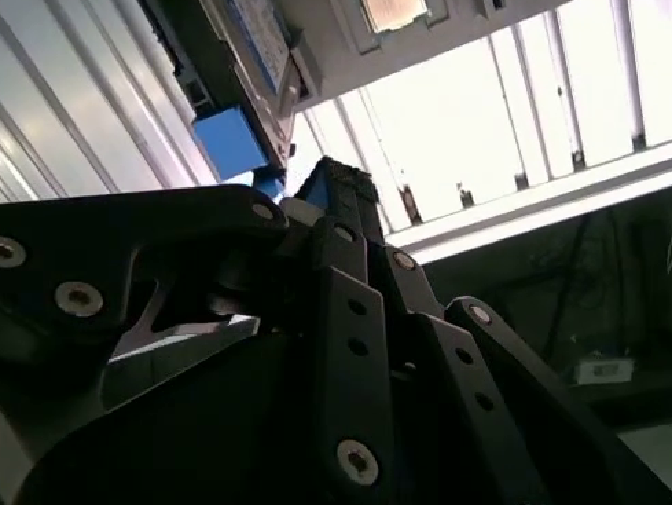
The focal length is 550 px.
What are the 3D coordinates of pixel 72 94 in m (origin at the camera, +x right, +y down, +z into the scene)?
(-0.180, -0.108, 0.355)

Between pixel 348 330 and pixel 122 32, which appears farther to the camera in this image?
pixel 122 32

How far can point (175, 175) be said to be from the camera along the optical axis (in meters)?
0.391

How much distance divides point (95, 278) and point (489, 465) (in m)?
0.061

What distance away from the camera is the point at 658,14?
33.0cm

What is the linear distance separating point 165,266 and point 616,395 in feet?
6.224

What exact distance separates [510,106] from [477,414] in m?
0.317

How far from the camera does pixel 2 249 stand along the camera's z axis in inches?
2.85

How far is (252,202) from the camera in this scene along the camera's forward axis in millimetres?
114

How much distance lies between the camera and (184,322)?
0.106 m

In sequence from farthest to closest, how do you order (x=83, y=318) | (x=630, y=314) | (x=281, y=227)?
(x=630, y=314) > (x=281, y=227) > (x=83, y=318)

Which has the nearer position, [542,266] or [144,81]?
[144,81]

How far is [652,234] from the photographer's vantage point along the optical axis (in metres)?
1.398

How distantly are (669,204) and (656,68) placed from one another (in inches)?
46.18

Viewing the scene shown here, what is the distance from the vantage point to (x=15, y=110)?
360 millimetres

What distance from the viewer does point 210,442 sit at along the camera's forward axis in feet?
0.227

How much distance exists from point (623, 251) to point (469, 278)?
1.277 feet

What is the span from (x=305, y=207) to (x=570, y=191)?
318 millimetres

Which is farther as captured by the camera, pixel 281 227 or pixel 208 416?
pixel 281 227

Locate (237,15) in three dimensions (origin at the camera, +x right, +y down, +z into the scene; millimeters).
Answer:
(-41, -97, 216)

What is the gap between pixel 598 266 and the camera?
4.745 feet

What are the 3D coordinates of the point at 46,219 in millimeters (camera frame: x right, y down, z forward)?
(-45, -5, 81)

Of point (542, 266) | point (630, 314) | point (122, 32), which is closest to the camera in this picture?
point (122, 32)
